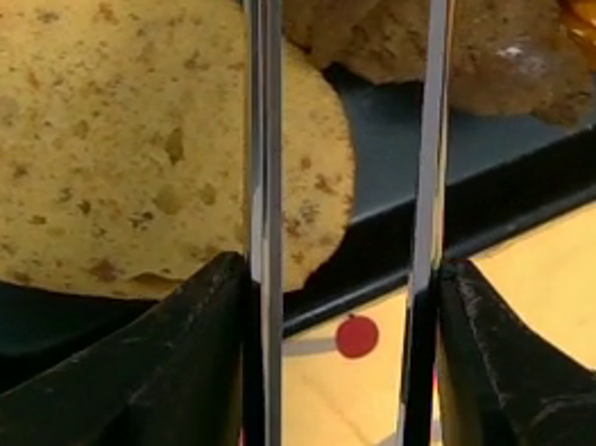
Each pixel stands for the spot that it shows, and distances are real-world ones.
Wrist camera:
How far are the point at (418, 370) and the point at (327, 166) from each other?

About 9.9 cm, straight-line.

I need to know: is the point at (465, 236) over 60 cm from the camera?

No

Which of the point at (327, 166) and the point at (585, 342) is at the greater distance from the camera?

The point at (585, 342) is the more distant one.

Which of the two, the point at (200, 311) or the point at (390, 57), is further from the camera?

The point at (390, 57) is the more distant one.

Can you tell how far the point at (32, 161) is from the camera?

It's roughly 20.7 cm from the lens.

